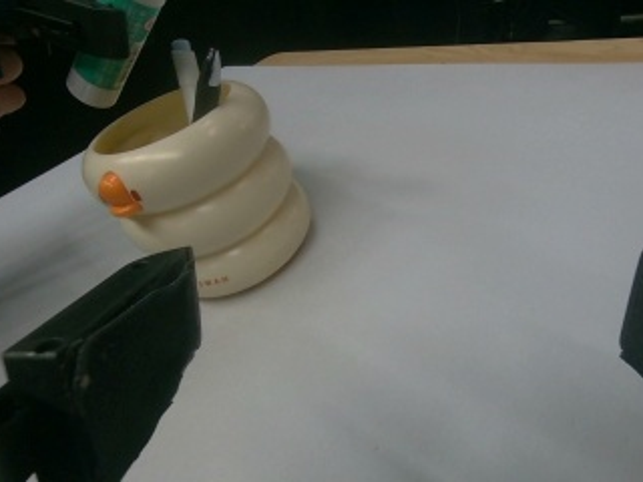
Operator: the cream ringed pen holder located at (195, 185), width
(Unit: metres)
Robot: 0.092
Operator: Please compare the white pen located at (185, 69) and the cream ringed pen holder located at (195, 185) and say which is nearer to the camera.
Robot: cream ringed pen holder
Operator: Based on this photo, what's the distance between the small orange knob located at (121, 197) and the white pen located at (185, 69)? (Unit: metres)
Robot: 0.092
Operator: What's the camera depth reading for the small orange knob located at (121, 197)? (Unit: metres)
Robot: 0.199
